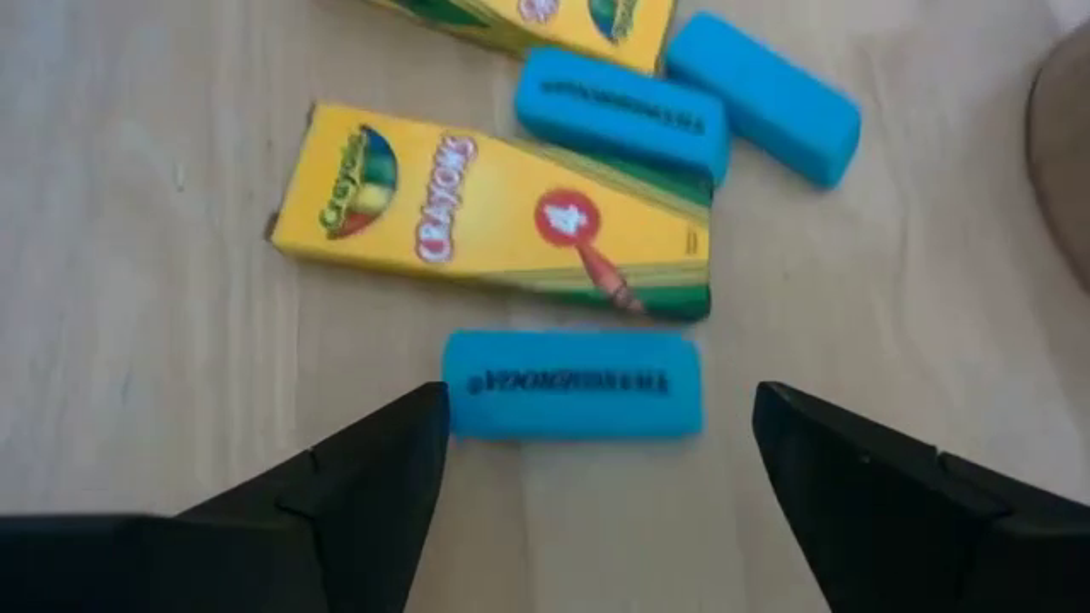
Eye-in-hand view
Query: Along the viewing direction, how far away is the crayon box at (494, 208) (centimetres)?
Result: 13 cm
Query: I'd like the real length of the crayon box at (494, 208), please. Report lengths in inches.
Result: 4 in
